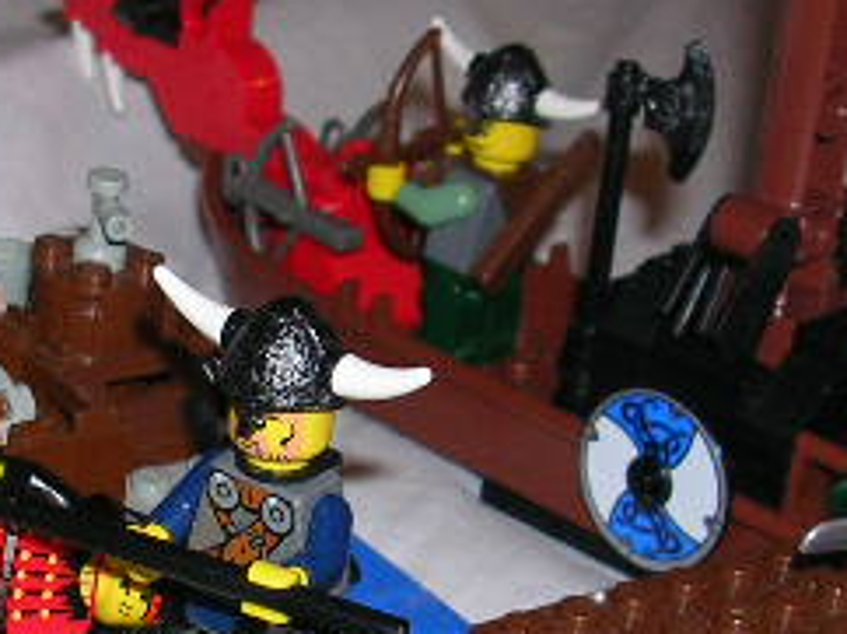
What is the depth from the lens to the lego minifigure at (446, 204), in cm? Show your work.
Edges: (502, 45), (456, 359)
True size parallel to the image plane ≈ 4.6 cm
Apparent size = √((502 − 456)² + (359 − 45)²) = 317 px
Focal length ≈ 2460 px
Distance from the camera = focal length × true size / apparent size = 2460 × 4.6 / 317 = 35.7 cm
